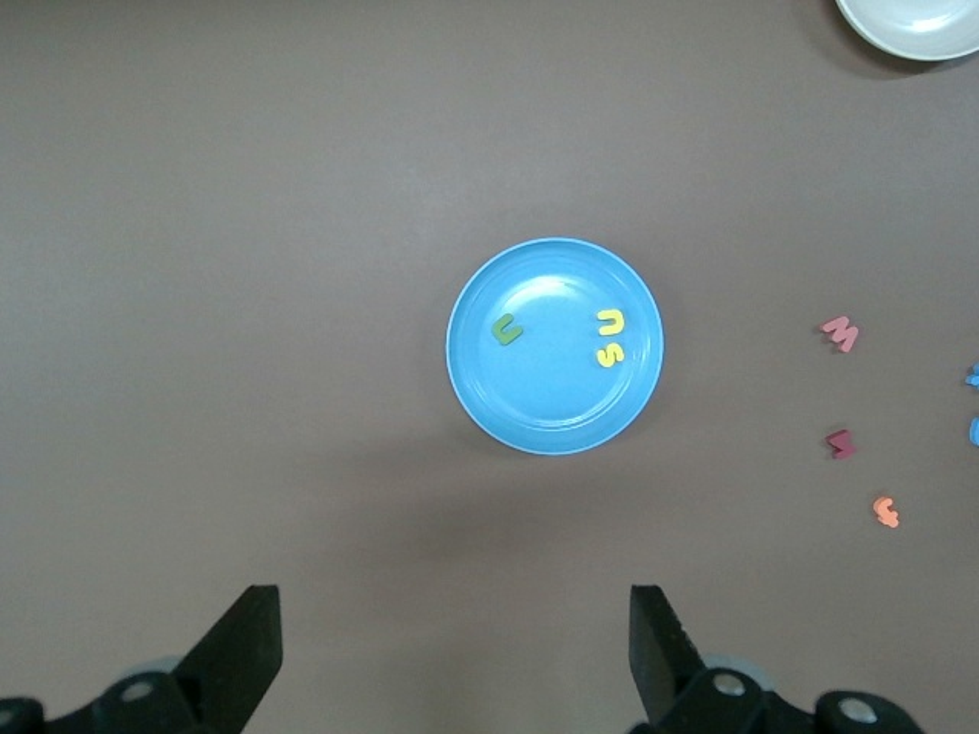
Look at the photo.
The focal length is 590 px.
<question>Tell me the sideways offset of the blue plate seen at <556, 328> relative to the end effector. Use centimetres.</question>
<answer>Just about 6.7 centimetres to the right.</answer>
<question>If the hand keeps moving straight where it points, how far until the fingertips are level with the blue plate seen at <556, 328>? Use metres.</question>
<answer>Estimated 0.398 metres.</answer>
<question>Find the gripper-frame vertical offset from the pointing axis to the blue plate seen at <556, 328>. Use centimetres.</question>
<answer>Shift 7.0 centimetres up.</answer>
